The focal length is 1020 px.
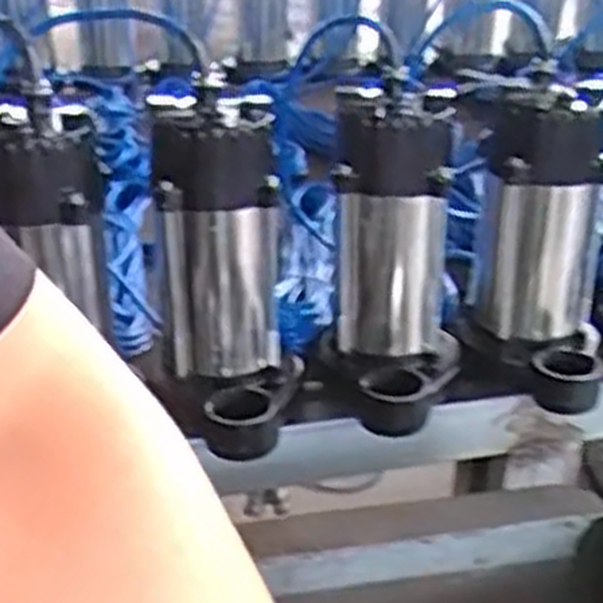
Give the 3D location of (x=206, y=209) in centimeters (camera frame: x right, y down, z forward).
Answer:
(-6.7, -6.5, 73.6)

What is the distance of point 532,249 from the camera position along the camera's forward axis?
0.874 meters

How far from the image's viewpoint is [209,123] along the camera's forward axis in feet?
2.393

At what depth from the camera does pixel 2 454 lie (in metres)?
0.263

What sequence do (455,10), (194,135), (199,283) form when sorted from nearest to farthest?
(194,135), (199,283), (455,10)

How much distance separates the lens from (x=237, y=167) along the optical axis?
74.3 cm

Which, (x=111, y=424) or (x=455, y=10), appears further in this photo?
(x=455, y=10)

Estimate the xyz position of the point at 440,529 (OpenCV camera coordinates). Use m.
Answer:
(0.097, 0.158, 0.696)

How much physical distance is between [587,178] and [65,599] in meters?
0.644

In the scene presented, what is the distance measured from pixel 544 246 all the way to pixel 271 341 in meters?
0.254

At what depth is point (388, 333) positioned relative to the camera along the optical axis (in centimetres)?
84.2

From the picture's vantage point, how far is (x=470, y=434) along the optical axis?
0.860 meters

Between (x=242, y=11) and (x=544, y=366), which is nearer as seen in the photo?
(x=544, y=366)

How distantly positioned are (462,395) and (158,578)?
0.609 meters

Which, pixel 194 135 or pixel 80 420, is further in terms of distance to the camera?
pixel 194 135

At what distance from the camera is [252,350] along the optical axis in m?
0.810

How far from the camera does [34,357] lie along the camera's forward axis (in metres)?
0.269

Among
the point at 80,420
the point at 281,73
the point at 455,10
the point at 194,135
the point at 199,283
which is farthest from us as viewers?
the point at 455,10

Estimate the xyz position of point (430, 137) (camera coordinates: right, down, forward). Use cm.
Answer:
(9.8, -12.4, 78.6)

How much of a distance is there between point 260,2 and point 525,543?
53.61 inches

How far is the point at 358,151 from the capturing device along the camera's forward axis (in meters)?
0.783

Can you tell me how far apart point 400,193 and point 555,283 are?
20.8 cm
